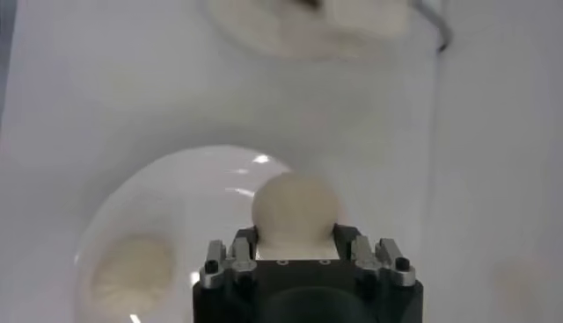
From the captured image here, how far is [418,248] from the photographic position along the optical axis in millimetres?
507

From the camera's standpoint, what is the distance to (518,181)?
605 millimetres

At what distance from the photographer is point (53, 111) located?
1.034 ft

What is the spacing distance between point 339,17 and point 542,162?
0.675 metres

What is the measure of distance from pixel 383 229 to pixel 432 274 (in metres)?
0.138

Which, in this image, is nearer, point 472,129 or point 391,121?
point 391,121

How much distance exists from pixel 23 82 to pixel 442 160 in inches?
24.03

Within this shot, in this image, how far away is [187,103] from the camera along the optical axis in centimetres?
36.7

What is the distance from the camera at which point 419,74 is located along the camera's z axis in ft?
1.674

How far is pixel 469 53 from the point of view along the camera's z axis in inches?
21.94

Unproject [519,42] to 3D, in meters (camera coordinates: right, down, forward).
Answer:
(0.493, -0.257, 0.608)

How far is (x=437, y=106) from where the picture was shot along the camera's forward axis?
52.6 cm

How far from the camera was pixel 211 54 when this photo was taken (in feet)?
1.242

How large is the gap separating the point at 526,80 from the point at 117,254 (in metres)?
0.810

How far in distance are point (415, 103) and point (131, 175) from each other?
17.99 inches

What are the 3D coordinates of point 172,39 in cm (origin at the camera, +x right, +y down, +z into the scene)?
(-13.9, -15.6, 36.1)

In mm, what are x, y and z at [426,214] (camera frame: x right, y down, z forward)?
(251, 88, 515)

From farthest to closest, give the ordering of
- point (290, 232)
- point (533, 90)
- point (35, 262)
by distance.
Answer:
point (533, 90) > point (35, 262) > point (290, 232)

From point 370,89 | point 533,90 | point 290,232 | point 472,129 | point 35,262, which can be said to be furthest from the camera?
point 533,90

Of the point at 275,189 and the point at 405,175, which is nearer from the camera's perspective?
the point at 275,189

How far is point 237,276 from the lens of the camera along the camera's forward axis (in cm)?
14.8

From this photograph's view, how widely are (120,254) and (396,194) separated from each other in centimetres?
41.1

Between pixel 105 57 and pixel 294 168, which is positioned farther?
pixel 294 168
